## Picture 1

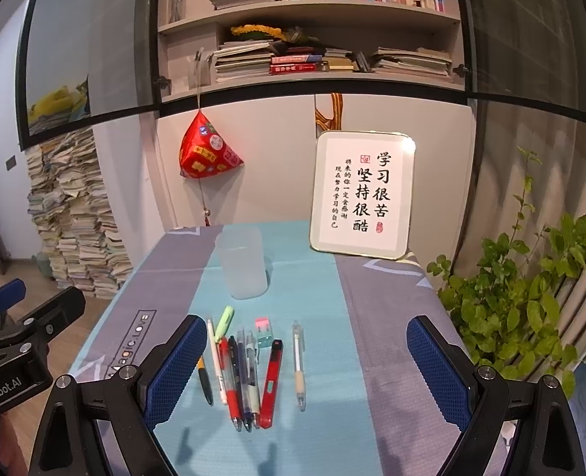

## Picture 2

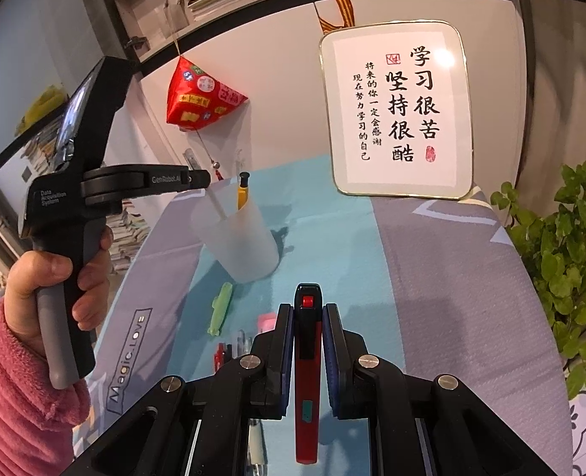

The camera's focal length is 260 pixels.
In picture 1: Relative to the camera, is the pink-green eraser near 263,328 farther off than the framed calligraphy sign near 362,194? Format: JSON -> {"answer": false}
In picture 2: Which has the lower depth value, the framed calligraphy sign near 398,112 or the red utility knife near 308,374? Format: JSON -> {"answer": "red utility knife"}
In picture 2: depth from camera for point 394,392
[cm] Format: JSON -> {"answer_cm": 6.0}
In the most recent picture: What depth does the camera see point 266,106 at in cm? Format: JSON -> {"answer_cm": 60.8}
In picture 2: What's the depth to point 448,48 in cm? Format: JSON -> {"answer_cm": 21.5}
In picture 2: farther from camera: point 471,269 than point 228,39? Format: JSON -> {"answer": false}
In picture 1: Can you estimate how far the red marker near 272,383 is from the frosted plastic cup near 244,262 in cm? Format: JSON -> {"answer_cm": 17.7}
